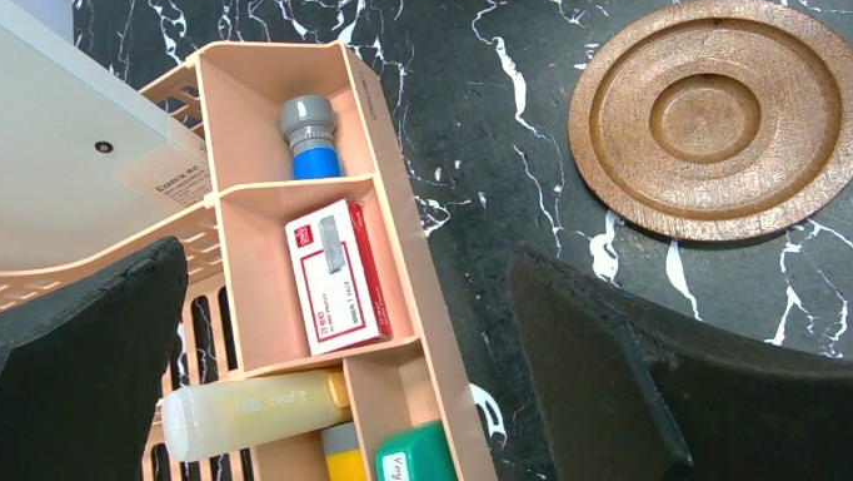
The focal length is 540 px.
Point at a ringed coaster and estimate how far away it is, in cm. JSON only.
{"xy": [723, 104], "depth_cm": 22.9}
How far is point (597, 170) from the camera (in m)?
0.243
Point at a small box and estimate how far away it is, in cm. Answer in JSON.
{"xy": [335, 274], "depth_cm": 26.0}
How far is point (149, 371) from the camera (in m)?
0.122
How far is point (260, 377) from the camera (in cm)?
20.9
